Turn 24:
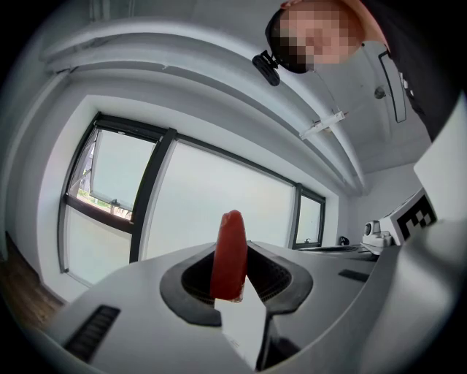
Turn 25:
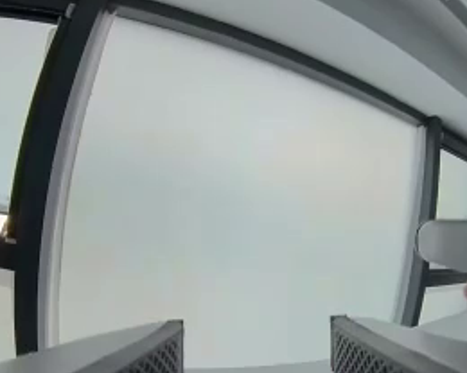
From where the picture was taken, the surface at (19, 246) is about 0.656 m away.
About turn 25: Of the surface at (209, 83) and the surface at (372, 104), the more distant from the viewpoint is the surface at (372, 104).
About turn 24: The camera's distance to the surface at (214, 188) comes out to 1.003 m.
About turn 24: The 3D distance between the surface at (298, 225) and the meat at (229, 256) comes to 1.642 m.
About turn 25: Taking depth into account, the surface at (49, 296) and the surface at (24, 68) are 0.722 m apart.
